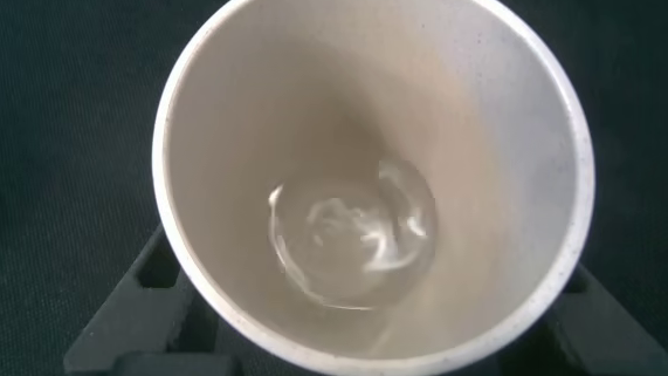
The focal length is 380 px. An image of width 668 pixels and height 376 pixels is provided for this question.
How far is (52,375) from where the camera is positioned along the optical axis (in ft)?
0.508

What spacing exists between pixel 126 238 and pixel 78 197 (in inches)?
1.40

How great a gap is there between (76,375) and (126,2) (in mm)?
224

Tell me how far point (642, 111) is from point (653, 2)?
2.66 inches

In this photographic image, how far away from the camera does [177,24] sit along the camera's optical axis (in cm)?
21.1

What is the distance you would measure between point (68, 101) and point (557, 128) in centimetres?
22.5

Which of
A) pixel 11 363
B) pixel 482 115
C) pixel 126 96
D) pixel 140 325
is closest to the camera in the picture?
pixel 140 325

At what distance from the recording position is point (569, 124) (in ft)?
0.244

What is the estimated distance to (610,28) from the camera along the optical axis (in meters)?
0.199

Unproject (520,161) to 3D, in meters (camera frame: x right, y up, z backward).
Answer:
(0.043, 0.006, -0.089)

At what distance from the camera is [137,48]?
0.207 m

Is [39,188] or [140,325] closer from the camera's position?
[140,325]

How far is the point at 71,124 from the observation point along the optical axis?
193mm

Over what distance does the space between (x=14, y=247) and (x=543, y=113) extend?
0.725ft

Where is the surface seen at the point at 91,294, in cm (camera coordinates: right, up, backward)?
(-10.8, -4.7, -16.4)

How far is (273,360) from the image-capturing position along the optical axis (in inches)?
6.05

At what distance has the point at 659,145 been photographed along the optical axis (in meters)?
0.178

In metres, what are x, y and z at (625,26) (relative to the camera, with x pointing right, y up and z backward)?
(0.150, 0.083, -0.200)

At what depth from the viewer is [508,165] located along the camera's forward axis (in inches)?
3.63

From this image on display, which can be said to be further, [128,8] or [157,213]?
[128,8]

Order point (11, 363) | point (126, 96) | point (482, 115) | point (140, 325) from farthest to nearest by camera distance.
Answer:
point (126, 96), point (11, 363), point (482, 115), point (140, 325)

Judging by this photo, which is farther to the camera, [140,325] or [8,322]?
[8,322]

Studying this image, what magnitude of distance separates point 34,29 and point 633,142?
32.3 centimetres
